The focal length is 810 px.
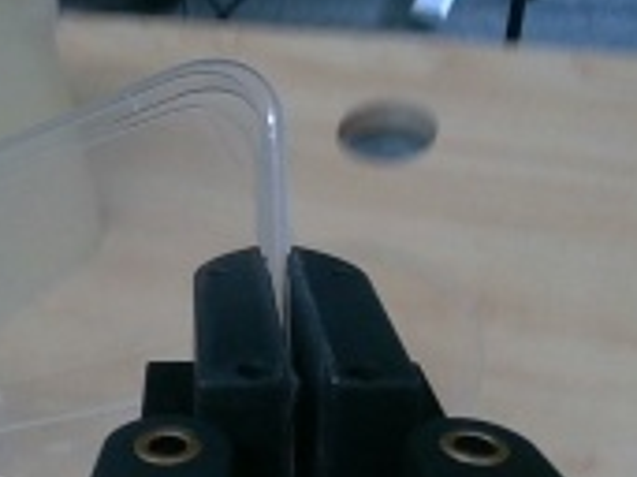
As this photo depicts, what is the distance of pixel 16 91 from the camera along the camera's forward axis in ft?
0.979

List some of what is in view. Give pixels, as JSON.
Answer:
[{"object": "lid", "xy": [225, 72]}]

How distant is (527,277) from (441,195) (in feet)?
0.198

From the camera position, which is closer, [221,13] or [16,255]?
[16,255]

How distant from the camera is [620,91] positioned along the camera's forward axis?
434mm

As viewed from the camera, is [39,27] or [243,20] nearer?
[39,27]

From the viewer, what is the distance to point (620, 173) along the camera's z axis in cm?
39.1

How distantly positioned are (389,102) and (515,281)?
0.136 metres

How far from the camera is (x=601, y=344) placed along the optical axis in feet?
1.063

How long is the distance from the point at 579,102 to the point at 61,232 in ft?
0.860

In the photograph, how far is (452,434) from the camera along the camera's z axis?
0.247ft

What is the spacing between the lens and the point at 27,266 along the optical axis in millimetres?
345

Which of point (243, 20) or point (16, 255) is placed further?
point (243, 20)

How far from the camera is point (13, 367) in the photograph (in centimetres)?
33.1

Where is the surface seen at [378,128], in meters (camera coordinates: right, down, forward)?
(0.029, -0.056, 0.431)

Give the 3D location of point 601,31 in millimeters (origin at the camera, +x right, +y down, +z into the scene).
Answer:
(492, -364, 1550)

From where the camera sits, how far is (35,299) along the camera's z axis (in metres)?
0.357

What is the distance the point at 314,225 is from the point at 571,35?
130.4 centimetres
